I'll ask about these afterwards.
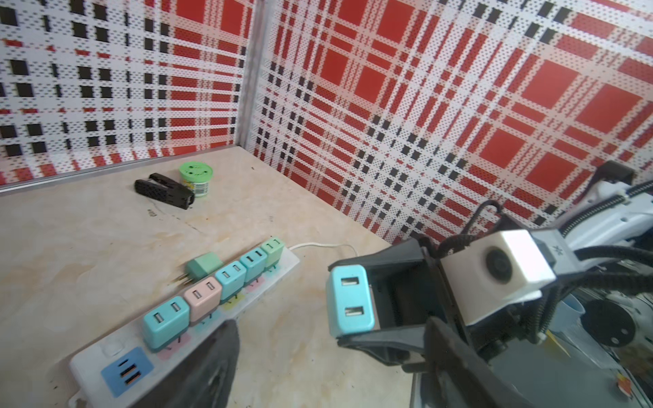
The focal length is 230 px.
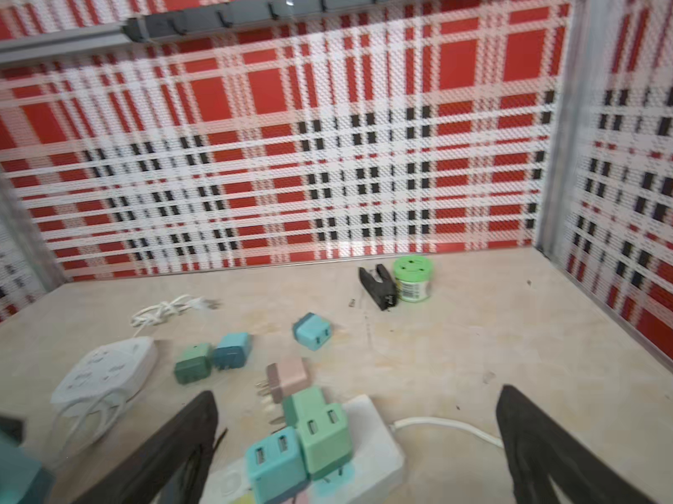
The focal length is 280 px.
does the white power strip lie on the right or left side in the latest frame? left
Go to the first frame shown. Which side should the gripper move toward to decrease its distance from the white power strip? left
